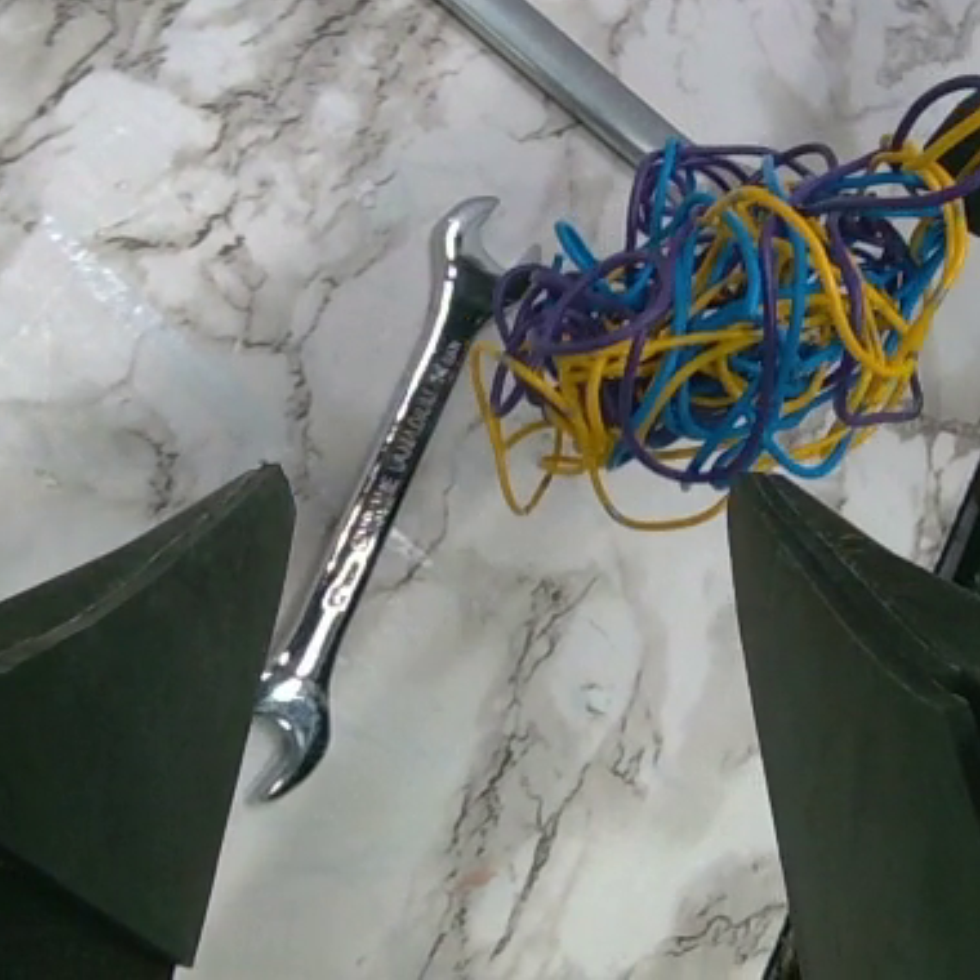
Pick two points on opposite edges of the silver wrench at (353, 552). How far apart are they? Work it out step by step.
Actual size: about 14.9 cm
Endpoints: (262, 794), (488, 199)
Size in the image = sqrt((488 - 262)^2 + (794 - 199)^2) = 636 px
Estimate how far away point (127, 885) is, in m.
0.087
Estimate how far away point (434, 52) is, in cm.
26.9
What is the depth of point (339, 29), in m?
0.254
